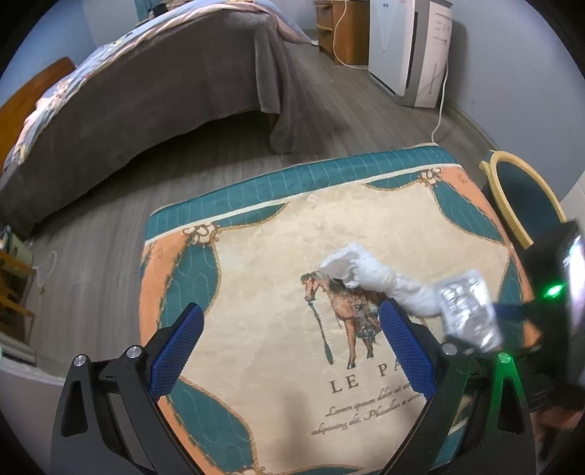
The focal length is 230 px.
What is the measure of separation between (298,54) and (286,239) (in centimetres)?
182.6

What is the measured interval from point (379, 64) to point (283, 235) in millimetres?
1133

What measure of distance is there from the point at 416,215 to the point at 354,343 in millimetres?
174

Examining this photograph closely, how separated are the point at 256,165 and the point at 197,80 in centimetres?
32.8

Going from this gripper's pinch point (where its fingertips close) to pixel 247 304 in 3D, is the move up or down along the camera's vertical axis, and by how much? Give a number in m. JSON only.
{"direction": "down", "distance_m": 0.031}

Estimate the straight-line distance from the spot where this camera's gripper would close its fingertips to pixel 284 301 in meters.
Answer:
0.10

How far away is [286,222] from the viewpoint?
0.27 m

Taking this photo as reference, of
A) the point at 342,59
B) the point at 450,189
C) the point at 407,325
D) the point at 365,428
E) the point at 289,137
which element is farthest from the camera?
the point at 342,59

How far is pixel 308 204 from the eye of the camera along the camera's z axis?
27.3 cm

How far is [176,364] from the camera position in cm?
7.4

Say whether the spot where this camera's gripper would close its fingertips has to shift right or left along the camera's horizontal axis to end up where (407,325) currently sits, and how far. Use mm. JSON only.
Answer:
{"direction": "right", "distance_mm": 50}

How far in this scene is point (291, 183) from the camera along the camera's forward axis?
284 mm

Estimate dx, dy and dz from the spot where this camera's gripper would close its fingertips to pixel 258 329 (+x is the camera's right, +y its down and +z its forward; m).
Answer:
(-0.035, 0.053, 0.082)

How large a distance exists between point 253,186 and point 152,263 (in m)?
0.17

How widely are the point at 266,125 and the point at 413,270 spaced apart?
764 mm

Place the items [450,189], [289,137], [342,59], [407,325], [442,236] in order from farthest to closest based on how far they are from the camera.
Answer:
[342,59]
[289,137]
[450,189]
[442,236]
[407,325]

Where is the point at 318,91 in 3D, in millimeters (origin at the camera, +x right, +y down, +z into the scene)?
(124, -724, 908)

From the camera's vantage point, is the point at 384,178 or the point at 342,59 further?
the point at 342,59

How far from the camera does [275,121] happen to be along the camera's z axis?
2.032 ft

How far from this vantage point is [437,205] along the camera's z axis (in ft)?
0.84

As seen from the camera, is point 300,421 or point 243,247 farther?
point 243,247

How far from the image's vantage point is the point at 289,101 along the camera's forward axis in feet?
1.84

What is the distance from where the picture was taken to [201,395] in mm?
177

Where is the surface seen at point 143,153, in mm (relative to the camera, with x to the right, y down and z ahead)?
(-680, -400, 803)

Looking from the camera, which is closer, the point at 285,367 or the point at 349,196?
the point at 285,367

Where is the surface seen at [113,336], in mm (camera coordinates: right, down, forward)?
(-500, 265, 432)

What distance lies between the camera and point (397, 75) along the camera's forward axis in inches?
27.88
